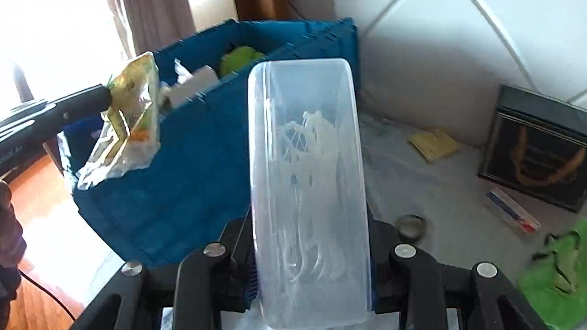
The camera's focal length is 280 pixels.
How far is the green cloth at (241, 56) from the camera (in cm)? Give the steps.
Physical size ≈ 10.8 cm
Edges: (219, 67), (255, 50)
Size in the image = √((255 − 219)² + (67 − 50)²) = 40 px
Depth = focal length × physical size ÷ size in the image = 280 × 10.8 ÷ 40 = 75.6 cm
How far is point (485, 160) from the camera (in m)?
0.501
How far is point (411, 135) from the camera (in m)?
0.687
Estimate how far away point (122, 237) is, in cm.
25.0
